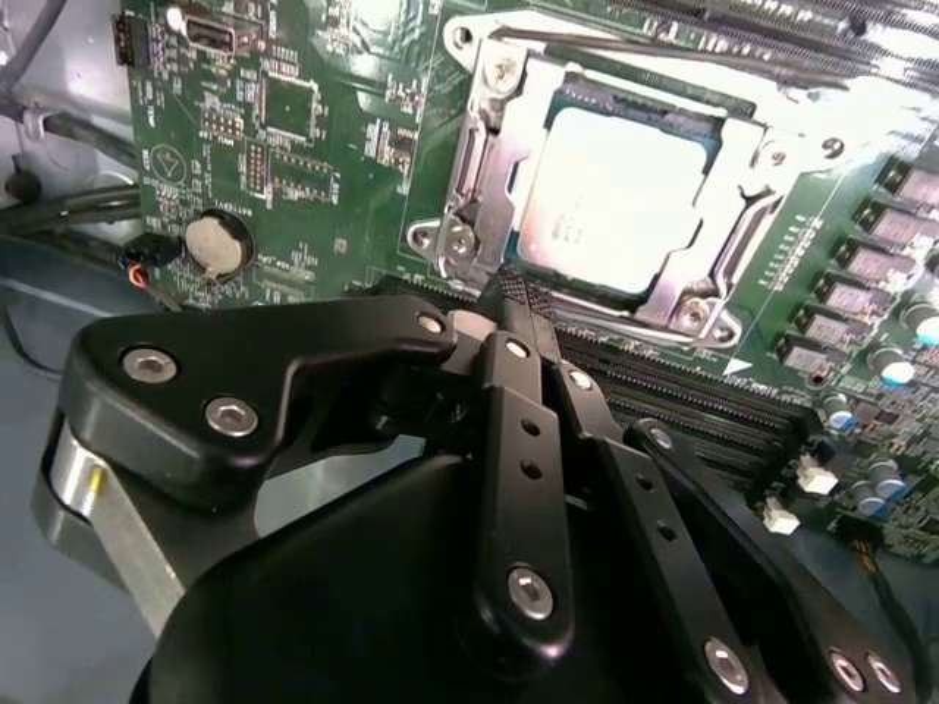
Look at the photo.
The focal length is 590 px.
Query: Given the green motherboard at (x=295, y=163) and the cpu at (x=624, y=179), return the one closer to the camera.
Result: The cpu
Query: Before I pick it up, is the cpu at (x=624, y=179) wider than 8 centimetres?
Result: Nope
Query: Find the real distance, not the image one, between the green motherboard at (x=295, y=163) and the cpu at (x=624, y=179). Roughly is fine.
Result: 0.10 metres
